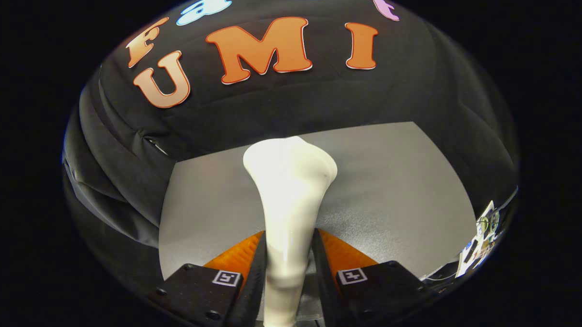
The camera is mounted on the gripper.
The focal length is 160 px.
Estimate the camera's range to the point at (256,210). Answer: Around 18.2 cm.
In terms of distance to the camera, which is greater: the point at (355,90) or the point at (404,158)? Answer: The point at (355,90) sits farther back.
Find the depth of the point at (307,78). Answer: Roughly 58.3 cm from the viewpoint.
Say the depth of the point at (395,152). Answer: Roughly 20.4 cm from the viewpoint.
Please tell me the depth of the point at (325,84) as seen from the camera. Answer: 61.4 cm or so.
Is the camera more than 100 cm away from the point at (224,106)? Reply YES or NO. Answer: NO
